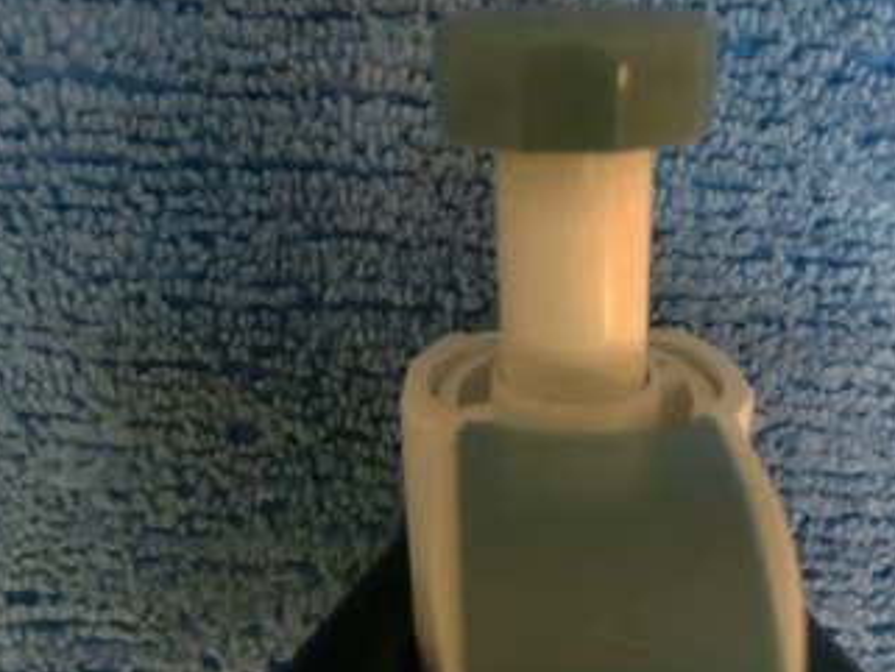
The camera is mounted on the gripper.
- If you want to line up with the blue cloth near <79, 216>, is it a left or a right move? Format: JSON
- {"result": "left"}
